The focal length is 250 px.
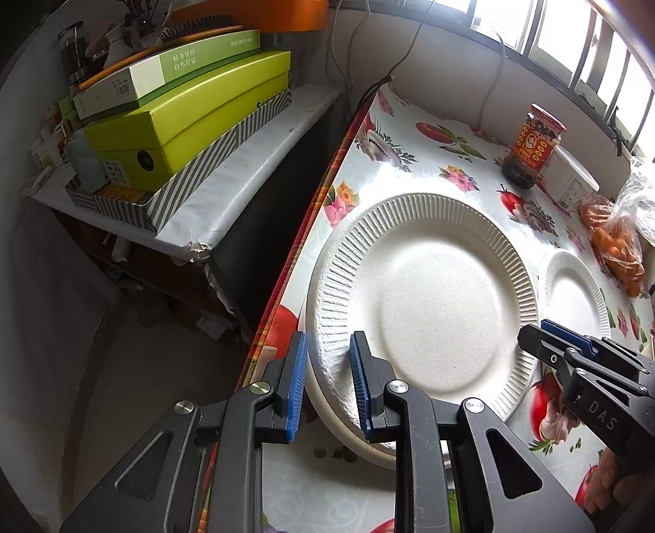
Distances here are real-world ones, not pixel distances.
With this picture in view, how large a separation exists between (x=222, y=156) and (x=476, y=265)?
27.8 cm

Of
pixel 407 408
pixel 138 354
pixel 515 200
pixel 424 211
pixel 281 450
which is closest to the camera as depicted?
pixel 407 408

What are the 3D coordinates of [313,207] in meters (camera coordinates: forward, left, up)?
(0.183, 0.009, 0.051)

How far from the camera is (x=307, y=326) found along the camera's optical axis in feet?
0.411

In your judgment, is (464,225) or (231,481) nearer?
(231,481)

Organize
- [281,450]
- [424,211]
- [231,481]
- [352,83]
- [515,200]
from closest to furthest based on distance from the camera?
[231,481] → [281,450] → [424,211] → [515,200] → [352,83]

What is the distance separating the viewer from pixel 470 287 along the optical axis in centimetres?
15.6

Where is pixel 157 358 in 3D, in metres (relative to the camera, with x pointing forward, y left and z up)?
(0.695, 0.582, -0.287)

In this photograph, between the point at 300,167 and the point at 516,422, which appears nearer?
the point at 516,422

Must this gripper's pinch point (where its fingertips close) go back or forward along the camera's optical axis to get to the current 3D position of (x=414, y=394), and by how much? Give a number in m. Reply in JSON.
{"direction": "back", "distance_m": 0.057}

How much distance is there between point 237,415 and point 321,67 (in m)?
0.604

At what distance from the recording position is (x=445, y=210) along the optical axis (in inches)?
6.39

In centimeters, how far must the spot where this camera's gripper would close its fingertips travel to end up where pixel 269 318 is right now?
3.6

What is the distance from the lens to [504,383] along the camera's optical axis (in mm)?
127

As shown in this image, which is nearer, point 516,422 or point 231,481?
point 231,481

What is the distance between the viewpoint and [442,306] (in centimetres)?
14.9

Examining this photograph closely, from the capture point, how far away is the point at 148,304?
2.225 ft

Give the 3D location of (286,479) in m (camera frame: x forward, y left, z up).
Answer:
(0.109, 0.023, -0.119)

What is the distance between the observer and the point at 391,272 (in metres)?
0.155

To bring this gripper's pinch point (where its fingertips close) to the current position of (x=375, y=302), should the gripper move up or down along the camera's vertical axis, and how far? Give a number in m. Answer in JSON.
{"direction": "up", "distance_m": 0.019}

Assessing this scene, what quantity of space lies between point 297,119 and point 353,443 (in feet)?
1.295

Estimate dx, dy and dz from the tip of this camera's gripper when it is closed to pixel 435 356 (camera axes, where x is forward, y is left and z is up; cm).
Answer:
(0.7, -6.7, -1.4)

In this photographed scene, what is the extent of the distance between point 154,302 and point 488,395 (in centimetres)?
87.7

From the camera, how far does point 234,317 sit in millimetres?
458

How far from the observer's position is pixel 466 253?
16.5cm

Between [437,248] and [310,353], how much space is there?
4.42 inches

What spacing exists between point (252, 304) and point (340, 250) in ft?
0.953
